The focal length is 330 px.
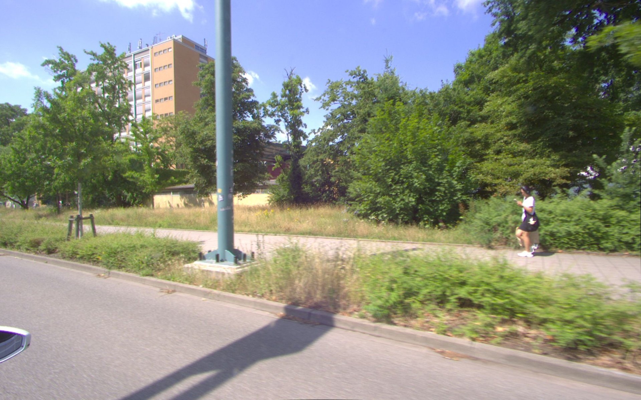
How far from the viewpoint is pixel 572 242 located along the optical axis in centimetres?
808

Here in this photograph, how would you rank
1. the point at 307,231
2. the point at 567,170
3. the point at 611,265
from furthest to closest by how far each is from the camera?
the point at 567,170 → the point at 307,231 → the point at 611,265

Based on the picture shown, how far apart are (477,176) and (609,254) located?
11.0 m

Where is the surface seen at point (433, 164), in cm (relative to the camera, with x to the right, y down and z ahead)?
(464, -165, 1350)

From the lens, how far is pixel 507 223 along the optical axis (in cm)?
902

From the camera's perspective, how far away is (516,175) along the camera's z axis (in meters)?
16.7

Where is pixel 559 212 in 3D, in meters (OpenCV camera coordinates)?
(6.20, 0.15, 8.51)

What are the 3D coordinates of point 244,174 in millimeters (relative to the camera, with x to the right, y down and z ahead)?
(-5198, -2072, 22431)

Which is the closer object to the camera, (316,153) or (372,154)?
(372,154)

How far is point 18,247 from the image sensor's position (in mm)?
11328

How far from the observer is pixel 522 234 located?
7733 millimetres

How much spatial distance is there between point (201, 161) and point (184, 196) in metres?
19.9

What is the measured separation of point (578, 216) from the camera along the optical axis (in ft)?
26.8

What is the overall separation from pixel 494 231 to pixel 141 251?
30.4ft

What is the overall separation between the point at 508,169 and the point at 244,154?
52.6ft

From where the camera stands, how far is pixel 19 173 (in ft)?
92.8

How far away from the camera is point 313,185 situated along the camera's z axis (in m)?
30.0

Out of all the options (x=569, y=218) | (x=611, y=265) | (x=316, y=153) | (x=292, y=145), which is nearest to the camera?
(x=611, y=265)

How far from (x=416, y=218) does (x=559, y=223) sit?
21.3 feet

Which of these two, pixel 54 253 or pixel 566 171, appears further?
pixel 566 171

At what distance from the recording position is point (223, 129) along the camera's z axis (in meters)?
6.53

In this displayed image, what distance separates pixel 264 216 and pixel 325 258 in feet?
34.4
